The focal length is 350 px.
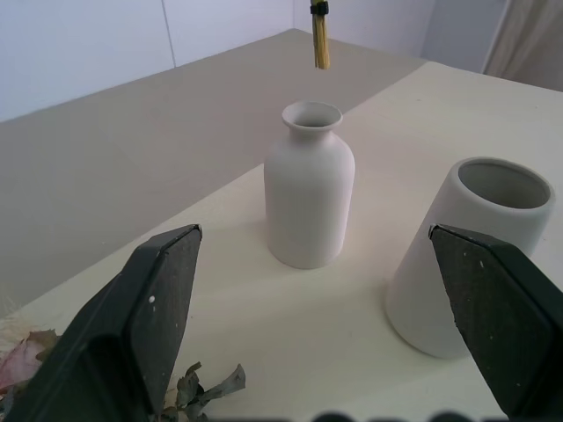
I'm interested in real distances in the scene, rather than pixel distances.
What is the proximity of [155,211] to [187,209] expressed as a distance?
0.118ft

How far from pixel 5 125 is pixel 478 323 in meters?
0.680

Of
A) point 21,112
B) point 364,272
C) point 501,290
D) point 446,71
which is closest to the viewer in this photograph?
point 501,290

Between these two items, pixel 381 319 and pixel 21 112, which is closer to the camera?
pixel 381 319

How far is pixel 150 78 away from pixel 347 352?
63.2 cm

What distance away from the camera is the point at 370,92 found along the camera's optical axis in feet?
2.039

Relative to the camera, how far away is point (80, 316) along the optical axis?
0.202 ft

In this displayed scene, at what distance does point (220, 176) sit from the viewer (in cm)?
42.7

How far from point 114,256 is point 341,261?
8.59 inches

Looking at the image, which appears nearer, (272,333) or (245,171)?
(272,333)

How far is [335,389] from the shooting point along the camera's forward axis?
24.0 centimetres

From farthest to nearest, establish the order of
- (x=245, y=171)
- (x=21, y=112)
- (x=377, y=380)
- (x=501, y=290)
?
(x=21, y=112) > (x=245, y=171) > (x=377, y=380) > (x=501, y=290)

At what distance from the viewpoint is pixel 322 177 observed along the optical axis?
0.854ft

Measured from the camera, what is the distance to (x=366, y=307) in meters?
0.290

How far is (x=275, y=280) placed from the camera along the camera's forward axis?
311 mm

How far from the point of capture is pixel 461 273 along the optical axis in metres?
0.087

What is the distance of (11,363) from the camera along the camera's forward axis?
0.185 metres

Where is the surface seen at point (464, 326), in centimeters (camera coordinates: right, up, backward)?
(4.7, -2.9, -8.8)

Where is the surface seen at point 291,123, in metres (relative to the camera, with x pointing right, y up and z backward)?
(0.007, 0.065, -0.249)

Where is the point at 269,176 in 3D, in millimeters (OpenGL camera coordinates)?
(-9, 29, -273)

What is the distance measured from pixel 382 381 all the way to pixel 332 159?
16.5 cm

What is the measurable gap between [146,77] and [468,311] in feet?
2.384

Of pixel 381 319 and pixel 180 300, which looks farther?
pixel 381 319
